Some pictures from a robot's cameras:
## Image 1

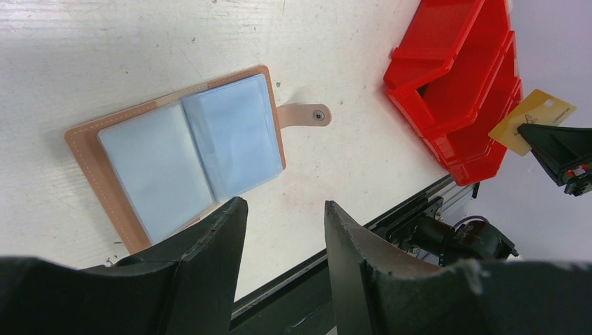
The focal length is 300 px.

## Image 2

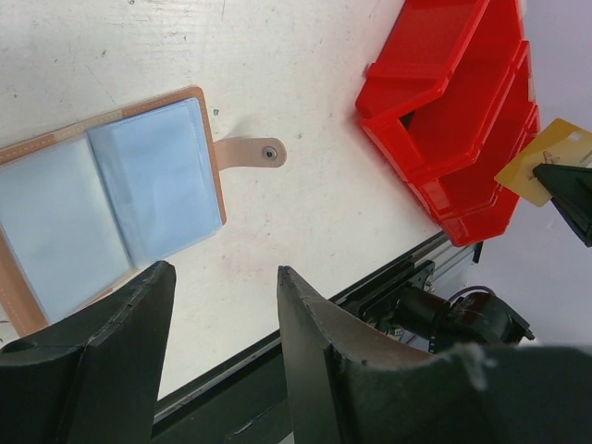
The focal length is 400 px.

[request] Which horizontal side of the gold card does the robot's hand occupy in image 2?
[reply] Left.
